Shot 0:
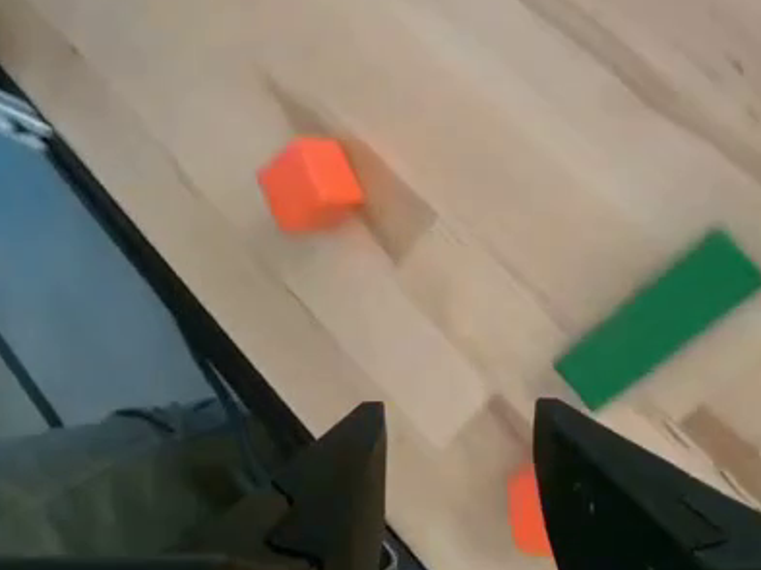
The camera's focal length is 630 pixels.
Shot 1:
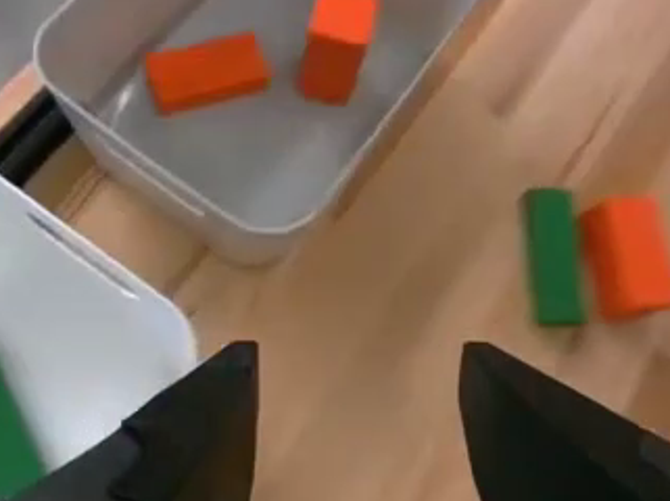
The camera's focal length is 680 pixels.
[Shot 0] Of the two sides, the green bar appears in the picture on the right.
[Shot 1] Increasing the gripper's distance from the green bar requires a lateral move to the left.
